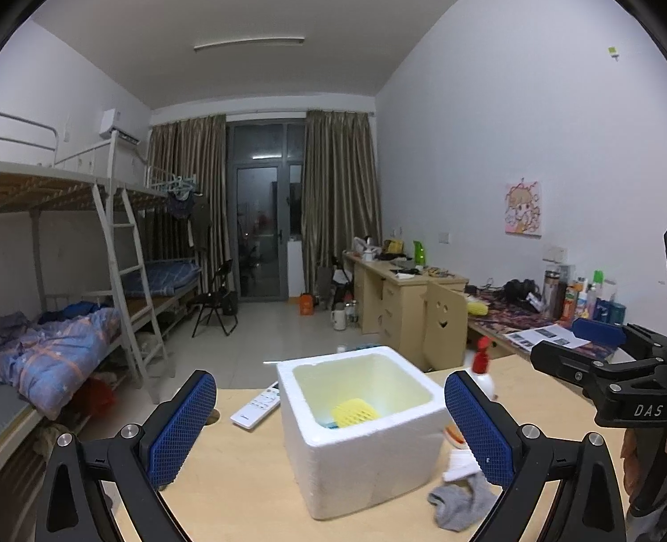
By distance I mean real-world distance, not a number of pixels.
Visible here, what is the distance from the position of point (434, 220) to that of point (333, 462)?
235.4cm

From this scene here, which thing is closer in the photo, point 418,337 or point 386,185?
point 418,337

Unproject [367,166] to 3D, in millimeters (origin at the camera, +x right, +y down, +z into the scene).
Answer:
(463, -1457, 3585)

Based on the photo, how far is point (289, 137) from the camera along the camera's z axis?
3554mm

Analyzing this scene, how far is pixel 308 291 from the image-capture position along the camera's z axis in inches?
145.24

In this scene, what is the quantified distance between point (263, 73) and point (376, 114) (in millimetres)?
1702

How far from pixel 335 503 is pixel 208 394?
0.260 meters

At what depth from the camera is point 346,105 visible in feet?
11.338

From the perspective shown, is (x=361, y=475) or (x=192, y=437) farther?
(x=361, y=475)

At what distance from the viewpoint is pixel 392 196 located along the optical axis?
3223mm

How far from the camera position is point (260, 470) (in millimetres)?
319

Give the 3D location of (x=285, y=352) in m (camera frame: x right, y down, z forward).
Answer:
(-0.418, 0.707, 2.294)

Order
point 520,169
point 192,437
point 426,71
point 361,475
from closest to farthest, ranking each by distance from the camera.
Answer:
point 192,437, point 361,475, point 520,169, point 426,71

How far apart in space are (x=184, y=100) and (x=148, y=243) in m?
2.169

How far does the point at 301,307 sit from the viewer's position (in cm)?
328.8

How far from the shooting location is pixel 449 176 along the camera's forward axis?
78.00 inches

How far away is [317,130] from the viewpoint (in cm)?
344.2

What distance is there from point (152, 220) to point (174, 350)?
2.074 metres

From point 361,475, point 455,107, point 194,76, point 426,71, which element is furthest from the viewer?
point 194,76

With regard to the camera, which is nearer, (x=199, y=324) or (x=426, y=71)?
(x=426, y=71)

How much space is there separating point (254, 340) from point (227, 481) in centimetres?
234.3

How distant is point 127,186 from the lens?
150.7cm

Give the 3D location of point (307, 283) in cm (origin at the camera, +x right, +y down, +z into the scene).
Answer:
(-34.9, 16.7, 367.6)
